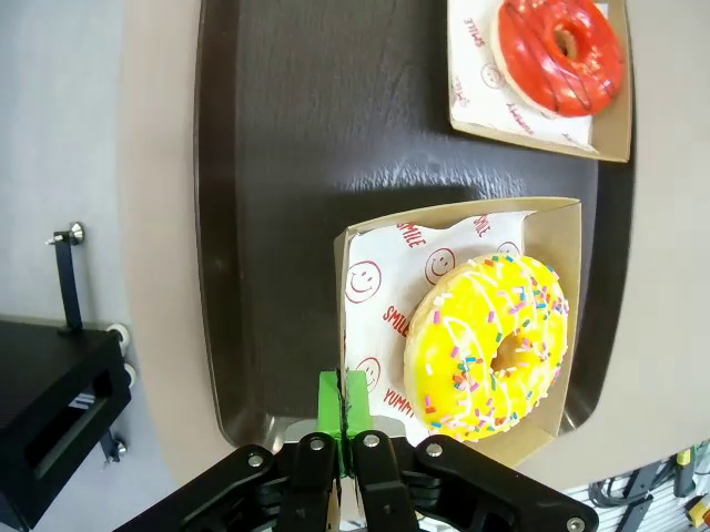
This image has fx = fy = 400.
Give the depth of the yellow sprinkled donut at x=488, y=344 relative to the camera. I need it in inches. Approx. 5.9 in.
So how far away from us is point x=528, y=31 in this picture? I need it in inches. Approx. 7.4 in.
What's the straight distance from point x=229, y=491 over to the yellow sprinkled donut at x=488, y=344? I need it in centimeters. Approx. 10.9 cm.
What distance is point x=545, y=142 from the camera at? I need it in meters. Approx. 0.213 m.
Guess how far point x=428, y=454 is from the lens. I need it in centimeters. Approx. 9.2 cm.
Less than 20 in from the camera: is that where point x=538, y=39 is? Yes.
